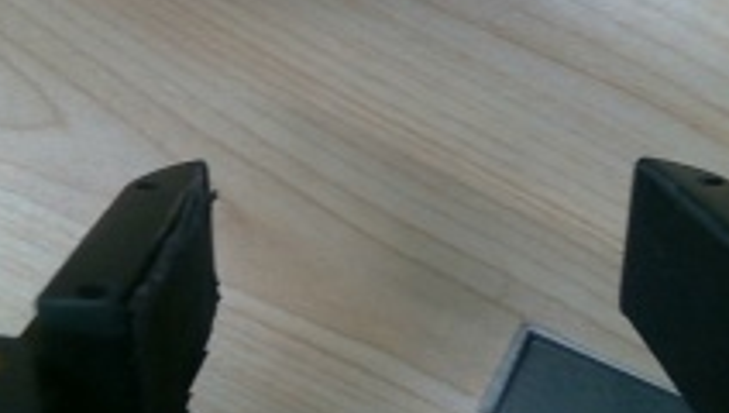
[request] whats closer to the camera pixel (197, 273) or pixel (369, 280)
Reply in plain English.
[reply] Looks like pixel (197, 273).
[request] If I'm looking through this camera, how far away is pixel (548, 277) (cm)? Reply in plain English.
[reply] Depth: 14.7 centimeters.
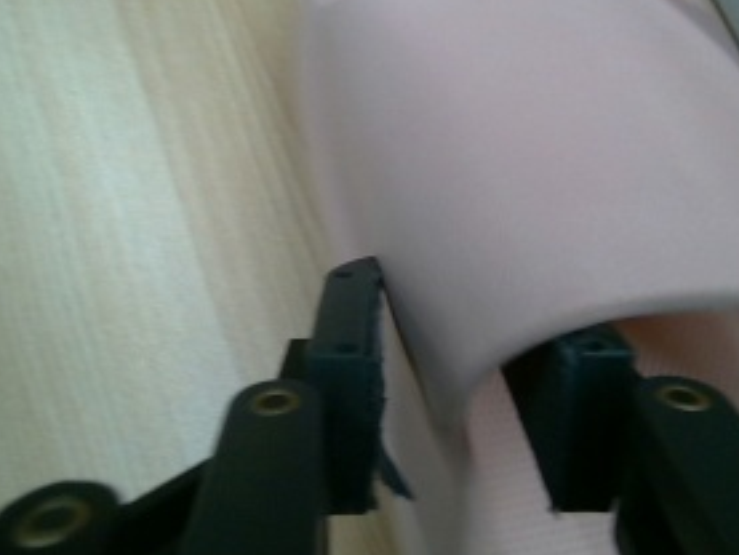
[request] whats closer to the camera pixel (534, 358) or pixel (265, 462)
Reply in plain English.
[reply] Looks like pixel (265, 462).
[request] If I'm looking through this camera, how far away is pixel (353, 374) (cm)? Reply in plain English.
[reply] Depth: 7.2 centimeters.
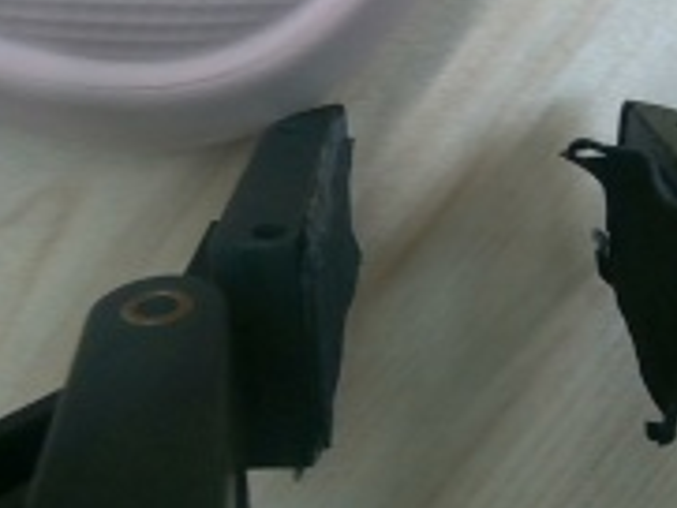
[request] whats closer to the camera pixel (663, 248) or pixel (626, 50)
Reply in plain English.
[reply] Looks like pixel (663, 248).
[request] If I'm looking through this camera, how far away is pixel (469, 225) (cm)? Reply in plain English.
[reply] Depth: 11.4 centimeters.
